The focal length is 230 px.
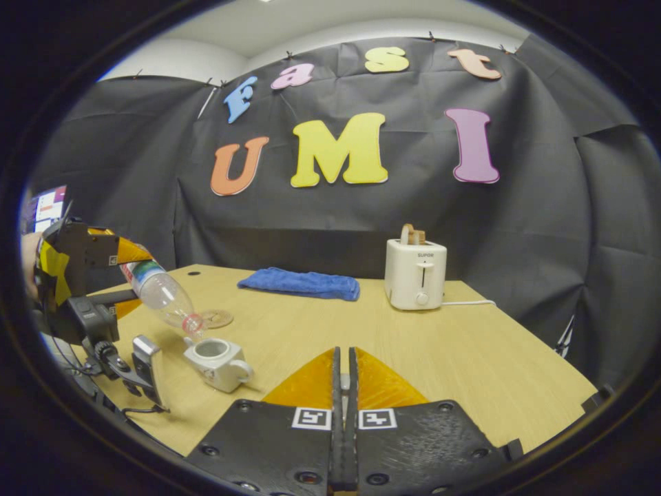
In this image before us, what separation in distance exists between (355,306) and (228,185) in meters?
0.81

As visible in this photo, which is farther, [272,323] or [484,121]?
[484,121]

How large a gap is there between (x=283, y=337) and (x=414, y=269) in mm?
314

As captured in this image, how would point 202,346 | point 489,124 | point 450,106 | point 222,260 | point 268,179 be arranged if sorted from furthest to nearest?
point 222,260
point 268,179
point 450,106
point 489,124
point 202,346

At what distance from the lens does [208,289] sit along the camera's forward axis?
0.60 meters

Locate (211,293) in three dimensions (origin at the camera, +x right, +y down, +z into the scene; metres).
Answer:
(-0.356, 0.147, 0.567)

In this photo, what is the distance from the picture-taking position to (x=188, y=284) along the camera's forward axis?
62.7 centimetres

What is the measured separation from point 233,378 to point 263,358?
90 millimetres

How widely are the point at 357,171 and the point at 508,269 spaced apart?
0.63m

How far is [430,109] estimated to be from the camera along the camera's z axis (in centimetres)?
56.3

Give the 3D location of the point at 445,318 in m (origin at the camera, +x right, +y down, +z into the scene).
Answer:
(0.248, 0.174, 0.406)

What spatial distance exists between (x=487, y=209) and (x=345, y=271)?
0.54m

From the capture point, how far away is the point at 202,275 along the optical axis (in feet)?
2.47

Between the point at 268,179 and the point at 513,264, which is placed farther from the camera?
the point at 268,179

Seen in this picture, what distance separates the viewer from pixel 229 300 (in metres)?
0.53

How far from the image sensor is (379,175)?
66.7 cm

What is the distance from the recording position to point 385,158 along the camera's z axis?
651mm

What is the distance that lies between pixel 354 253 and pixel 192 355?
61.0cm

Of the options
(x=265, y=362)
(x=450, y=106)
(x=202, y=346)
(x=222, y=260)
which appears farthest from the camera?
(x=222, y=260)

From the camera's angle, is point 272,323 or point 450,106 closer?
point 272,323

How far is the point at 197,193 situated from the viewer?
0.93 m

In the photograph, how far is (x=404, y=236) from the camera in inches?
22.14

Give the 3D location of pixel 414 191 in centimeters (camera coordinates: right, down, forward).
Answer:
(25.9, -20.0, 62.6)
